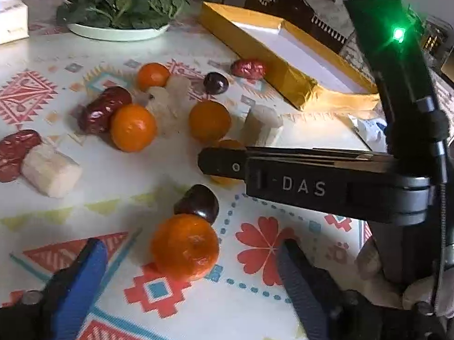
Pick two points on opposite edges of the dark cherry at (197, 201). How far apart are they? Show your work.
Physical span ≈ 2.4 cm
Opposite edges: (181, 197), (219, 208)
Span in pixels = √((219 − 181)² + (208 − 197)²) = 40 px
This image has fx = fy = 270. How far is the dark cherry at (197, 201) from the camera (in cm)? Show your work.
Depth = focal length × physical span ÷ span in pixels = 270 × 2.4 ÷ 40 = 16.2 cm
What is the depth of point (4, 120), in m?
0.19
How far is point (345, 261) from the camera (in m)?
0.18
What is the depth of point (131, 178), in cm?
18.5
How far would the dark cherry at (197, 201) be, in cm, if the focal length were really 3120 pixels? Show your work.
Depth = focal length × physical span ÷ span in pixels = 3120 × 2.4 ÷ 40 = 187.2 cm
